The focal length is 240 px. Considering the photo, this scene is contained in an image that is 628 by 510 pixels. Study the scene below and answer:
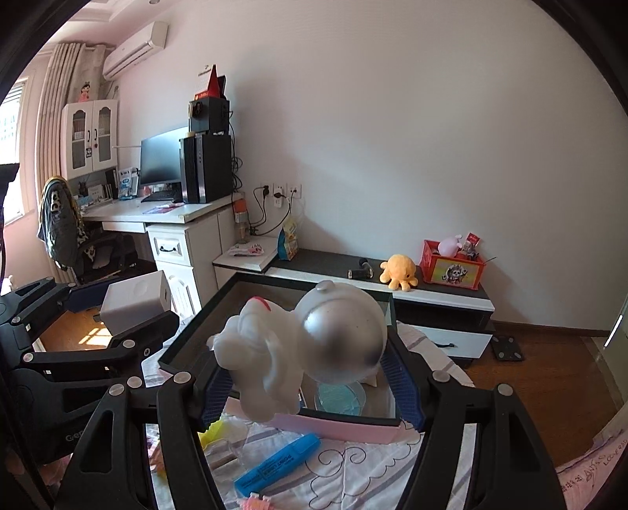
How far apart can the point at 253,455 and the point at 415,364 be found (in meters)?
0.22

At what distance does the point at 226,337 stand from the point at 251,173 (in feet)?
4.71

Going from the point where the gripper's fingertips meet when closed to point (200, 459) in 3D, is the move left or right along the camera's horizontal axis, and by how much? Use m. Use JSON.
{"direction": "left", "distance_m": 0.029}

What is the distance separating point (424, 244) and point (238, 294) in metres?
1.16

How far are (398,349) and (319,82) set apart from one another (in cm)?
140.6

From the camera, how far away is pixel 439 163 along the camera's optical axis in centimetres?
106.1

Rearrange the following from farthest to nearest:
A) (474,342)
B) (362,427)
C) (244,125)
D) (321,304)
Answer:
(244,125) > (474,342) > (362,427) > (321,304)

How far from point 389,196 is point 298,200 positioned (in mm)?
518

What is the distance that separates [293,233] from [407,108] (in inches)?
37.20

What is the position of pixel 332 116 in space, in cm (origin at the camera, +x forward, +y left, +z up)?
(110.4, -12.2, 81.4)

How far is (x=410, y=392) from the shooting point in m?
0.07

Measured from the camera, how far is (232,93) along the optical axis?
115.2 centimetres

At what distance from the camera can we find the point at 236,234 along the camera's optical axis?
1.39m

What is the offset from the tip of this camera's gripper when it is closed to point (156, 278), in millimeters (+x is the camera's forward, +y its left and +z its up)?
(22, 113, 30)

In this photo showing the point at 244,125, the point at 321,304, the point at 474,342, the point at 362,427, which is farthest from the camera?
the point at 244,125

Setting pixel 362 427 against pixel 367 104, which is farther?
pixel 367 104

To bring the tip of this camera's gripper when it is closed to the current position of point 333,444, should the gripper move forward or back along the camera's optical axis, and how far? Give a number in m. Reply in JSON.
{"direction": "forward", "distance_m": 0.082}

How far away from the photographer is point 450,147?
1.01 metres

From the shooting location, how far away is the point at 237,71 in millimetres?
1078

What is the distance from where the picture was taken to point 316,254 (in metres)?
1.41

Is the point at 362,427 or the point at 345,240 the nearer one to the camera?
the point at 362,427

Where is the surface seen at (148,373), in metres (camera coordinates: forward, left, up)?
(0.267, 0.231, -0.150)

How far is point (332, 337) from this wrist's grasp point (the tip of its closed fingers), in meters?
0.04

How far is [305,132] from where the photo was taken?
1.18 metres

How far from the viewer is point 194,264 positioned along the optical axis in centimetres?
108.0

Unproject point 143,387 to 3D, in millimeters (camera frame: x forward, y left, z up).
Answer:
(69, 64, -46)

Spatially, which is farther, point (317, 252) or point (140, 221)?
point (317, 252)
